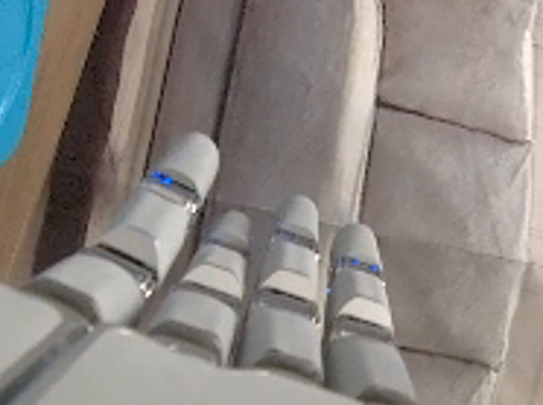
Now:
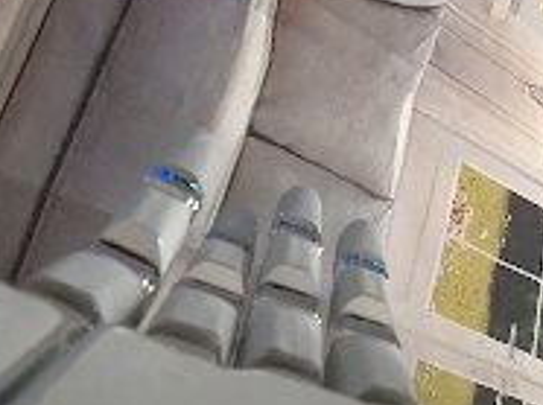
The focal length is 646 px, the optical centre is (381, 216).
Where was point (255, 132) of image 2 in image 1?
[383, 102]
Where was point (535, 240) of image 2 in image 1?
out of view
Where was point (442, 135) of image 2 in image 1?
out of view
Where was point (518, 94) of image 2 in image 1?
out of view
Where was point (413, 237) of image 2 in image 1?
out of view
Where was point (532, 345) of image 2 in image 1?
out of view
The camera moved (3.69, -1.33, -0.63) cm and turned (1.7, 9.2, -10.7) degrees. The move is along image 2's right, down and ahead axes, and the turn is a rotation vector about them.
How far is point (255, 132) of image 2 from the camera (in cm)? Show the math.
Match in image 1: (383, 102)
Lens distortion: small, but non-square pixels can throw off triangulation
Depth ≈ 55.0 cm
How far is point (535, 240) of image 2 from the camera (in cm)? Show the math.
Match in image 1: out of view, so can't triangulate
Depth ≈ 68.3 cm
